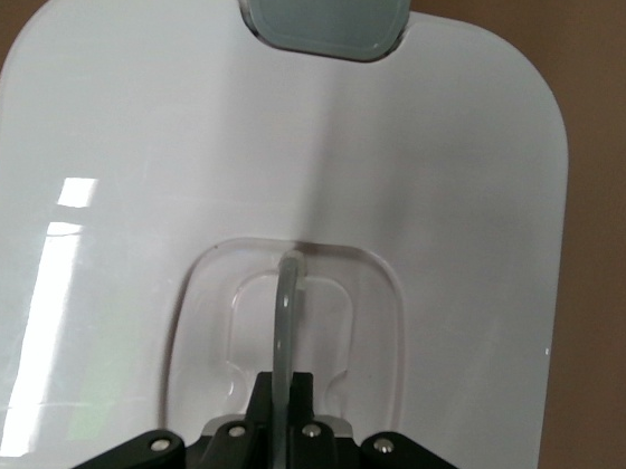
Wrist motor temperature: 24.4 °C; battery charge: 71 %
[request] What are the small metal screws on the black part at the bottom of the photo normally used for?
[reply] They are used to fasten parts together.
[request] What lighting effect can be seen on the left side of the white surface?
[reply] Bright white glare
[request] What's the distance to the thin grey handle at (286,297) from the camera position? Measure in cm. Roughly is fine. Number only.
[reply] 17
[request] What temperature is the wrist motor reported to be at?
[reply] The wrist motor is reported to be at 24.4 °C.
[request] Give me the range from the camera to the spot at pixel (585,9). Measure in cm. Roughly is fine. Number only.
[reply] 32
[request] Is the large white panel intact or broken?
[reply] Intact
